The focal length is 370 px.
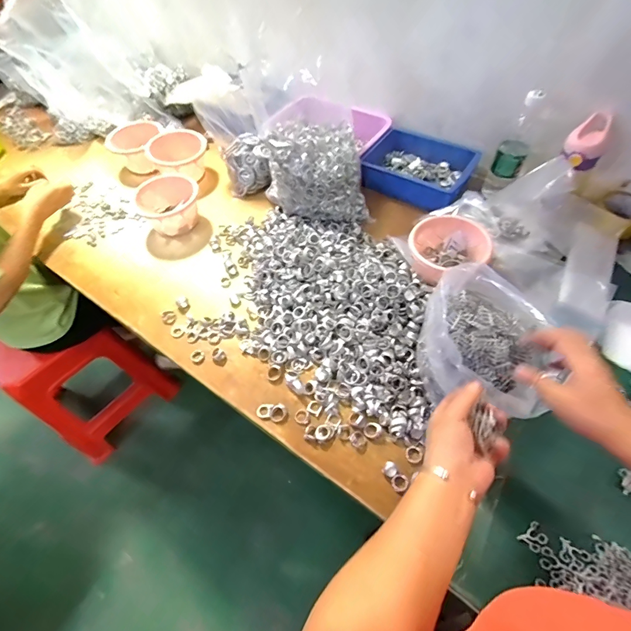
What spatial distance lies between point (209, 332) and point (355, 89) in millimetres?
837

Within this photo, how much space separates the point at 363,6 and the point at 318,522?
1378mm

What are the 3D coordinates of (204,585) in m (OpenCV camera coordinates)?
(-0.325, 0.791, 1.072)

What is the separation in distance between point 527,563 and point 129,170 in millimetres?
1203

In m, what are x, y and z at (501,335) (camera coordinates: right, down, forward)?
(0.262, 0.028, 0.516)

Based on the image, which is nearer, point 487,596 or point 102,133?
point 487,596

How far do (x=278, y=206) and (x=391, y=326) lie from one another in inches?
16.49

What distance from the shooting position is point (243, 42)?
1.07 metres

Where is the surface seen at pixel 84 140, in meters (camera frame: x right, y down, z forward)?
(-0.706, -0.536, 1.118)

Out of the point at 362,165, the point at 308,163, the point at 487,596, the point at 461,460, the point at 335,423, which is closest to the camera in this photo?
the point at 461,460

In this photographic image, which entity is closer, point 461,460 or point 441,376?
point 461,460

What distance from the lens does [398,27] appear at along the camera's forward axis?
0.78m

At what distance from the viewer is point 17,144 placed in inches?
44.46

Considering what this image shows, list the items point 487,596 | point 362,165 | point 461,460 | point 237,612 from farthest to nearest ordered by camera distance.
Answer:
point 237,612 → point 362,165 → point 487,596 → point 461,460

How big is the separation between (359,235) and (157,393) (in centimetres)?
95.1

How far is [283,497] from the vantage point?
119.2 cm

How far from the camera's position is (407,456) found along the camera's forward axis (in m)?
0.55

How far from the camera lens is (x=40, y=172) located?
3.263 feet

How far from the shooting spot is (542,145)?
73.1 centimetres

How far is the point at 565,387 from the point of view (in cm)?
36.8

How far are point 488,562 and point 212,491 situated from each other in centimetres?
96.4

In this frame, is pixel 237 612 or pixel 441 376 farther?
pixel 237 612

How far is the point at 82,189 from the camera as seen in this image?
99.7cm
